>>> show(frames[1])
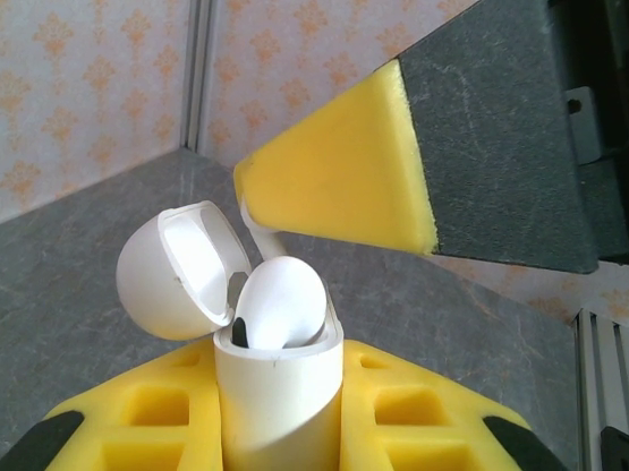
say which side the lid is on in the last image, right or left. left
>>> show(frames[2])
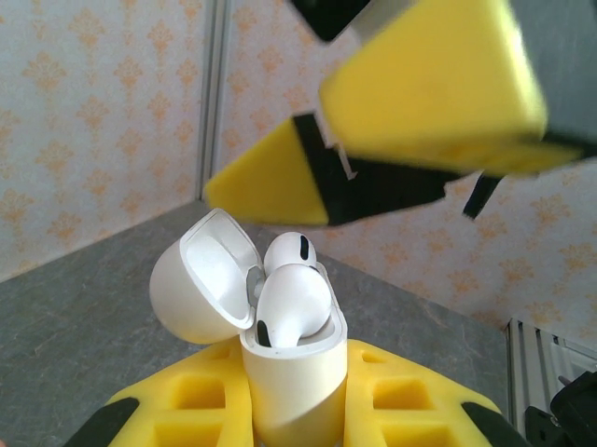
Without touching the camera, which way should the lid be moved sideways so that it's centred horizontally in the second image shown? right
